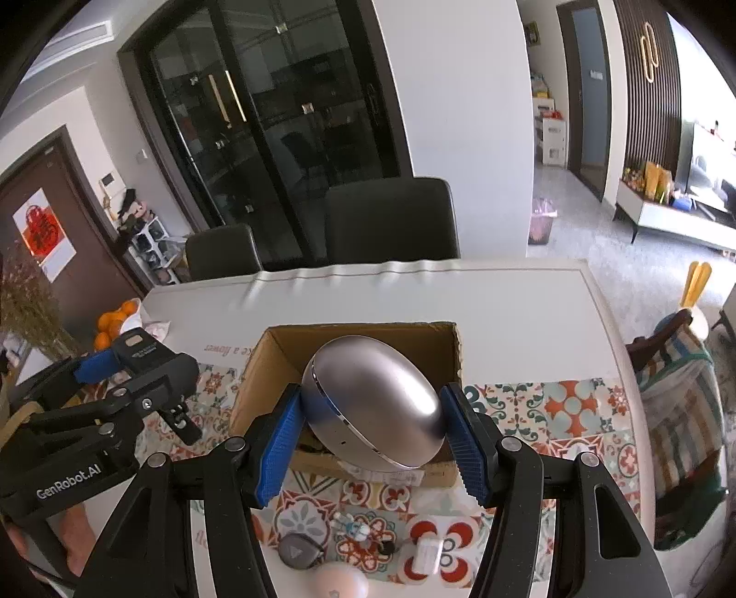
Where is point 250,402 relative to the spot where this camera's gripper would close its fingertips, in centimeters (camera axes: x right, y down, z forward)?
(-14.5, 6.5, 17.3)

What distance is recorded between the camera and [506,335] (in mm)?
434

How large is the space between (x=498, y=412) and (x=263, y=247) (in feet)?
6.599

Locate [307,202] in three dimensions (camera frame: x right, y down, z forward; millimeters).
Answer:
(-392, -685, 1574)

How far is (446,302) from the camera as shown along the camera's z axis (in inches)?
20.17

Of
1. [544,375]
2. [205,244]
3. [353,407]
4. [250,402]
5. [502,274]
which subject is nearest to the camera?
[353,407]

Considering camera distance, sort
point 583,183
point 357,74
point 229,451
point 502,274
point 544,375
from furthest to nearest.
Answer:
point 583,183, point 357,74, point 502,274, point 544,375, point 229,451

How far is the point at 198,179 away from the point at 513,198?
1978 mm

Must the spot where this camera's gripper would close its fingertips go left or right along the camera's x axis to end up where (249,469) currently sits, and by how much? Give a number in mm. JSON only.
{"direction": "left", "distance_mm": 34}

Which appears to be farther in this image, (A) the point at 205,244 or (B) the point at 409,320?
(A) the point at 205,244

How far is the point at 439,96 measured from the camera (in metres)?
0.919

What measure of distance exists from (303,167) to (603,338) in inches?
61.50

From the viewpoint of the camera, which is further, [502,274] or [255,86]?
[255,86]

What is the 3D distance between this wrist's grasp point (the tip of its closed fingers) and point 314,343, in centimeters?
22.3

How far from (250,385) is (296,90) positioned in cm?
145.0

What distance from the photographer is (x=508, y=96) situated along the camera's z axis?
835 millimetres

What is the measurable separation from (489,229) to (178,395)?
154.1 cm

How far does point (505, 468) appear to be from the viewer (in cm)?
6.4

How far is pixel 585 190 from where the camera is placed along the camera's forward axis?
2088mm

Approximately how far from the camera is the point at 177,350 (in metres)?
0.605

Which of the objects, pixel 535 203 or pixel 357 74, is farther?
pixel 535 203

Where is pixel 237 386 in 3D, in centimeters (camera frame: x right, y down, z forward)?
(-25.9, 13.2, 48.8)

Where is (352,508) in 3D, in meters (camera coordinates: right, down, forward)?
(-0.026, 0.249, 0.308)

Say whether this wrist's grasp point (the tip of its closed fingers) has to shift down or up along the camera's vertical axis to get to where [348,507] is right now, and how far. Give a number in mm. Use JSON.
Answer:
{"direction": "down", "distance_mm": 212}

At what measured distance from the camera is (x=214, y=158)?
1.431 metres

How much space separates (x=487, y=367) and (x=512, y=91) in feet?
3.924

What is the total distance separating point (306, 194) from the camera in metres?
1.533
